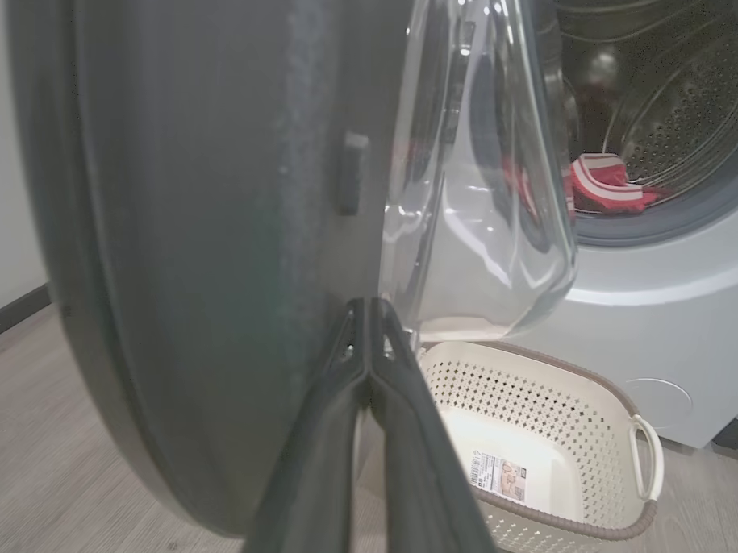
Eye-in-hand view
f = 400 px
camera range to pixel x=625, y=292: 54.1 cm.
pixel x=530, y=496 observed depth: 56.3 cm.
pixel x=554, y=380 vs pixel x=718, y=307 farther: Pixel x=554, y=380.
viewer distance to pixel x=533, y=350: 59.0 cm.
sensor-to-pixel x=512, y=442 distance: 63.8 cm.
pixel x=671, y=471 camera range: 61.3 cm.
